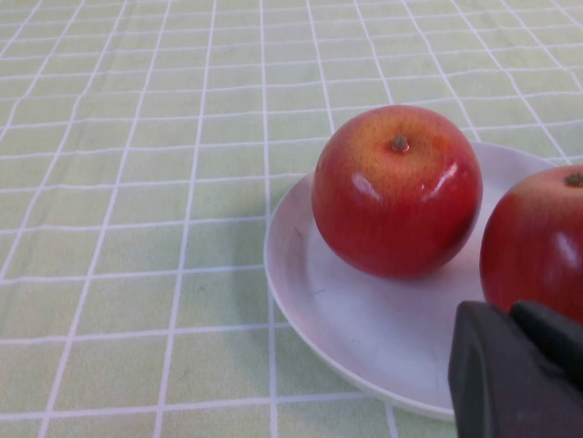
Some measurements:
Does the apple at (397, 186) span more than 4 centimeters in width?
yes

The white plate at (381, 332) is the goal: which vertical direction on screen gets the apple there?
down

